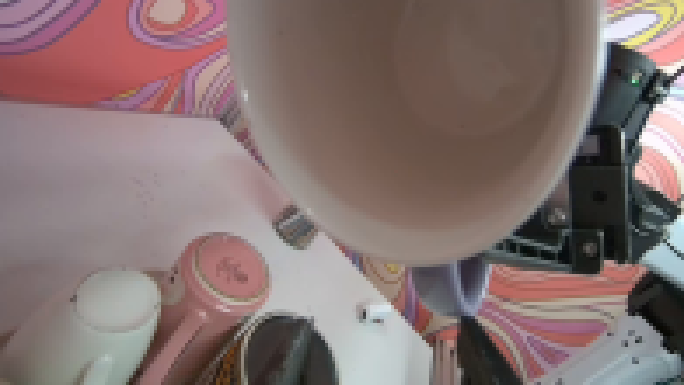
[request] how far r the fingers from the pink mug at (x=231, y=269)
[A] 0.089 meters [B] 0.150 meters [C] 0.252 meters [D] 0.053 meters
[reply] C
